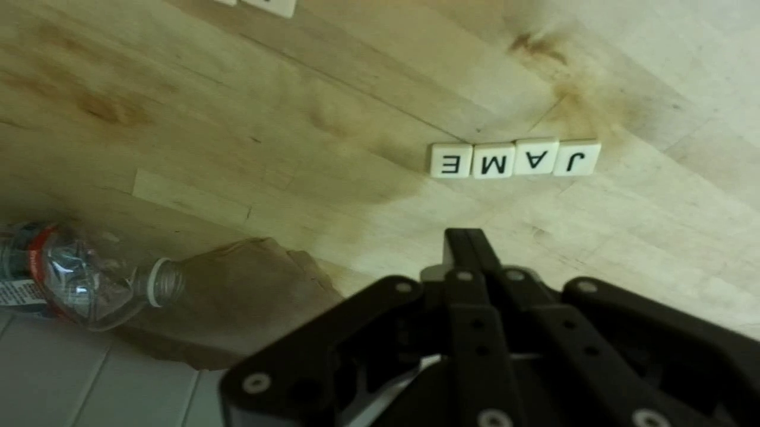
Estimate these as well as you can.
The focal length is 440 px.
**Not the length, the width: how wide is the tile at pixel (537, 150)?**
About 18 mm

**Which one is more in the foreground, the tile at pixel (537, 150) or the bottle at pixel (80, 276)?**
The tile

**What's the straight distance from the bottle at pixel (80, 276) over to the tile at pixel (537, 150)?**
About 239 mm

